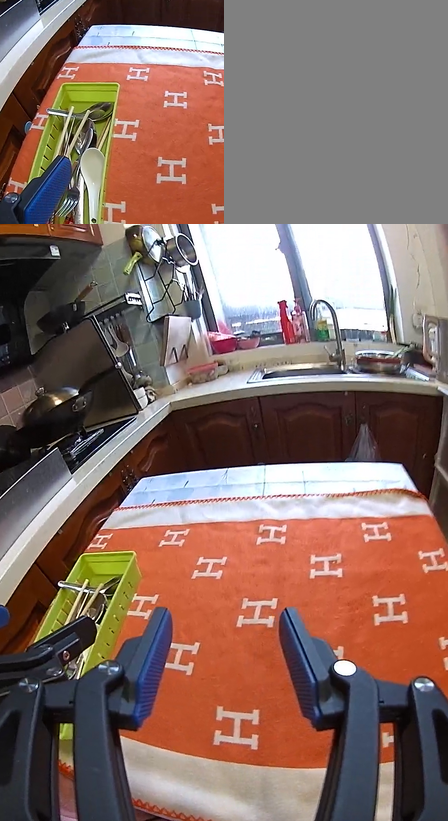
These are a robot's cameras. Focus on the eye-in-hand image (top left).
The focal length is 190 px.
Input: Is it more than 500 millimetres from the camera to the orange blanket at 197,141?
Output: No.
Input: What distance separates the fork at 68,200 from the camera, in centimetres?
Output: 26.0 centimetres.
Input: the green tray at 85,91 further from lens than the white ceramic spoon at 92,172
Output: Yes.
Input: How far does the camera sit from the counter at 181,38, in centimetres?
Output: 51.0 centimetres.
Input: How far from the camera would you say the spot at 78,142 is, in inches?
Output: 12.5 inches.
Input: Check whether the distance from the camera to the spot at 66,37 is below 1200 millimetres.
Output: Yes.
